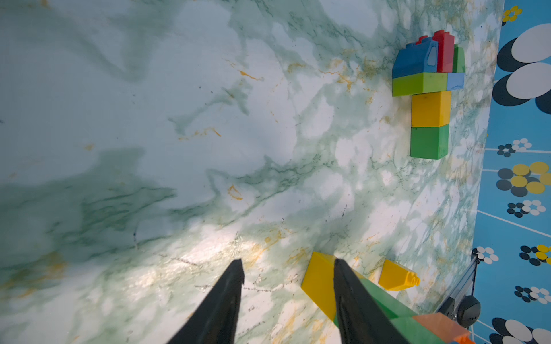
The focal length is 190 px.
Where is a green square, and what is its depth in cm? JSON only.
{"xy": [429, 139], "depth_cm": 24.2}
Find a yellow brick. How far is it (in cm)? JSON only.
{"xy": [431, 105], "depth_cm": 23.3}
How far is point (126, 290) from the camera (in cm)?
10.1
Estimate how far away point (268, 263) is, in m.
0.15
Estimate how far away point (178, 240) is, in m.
0.11
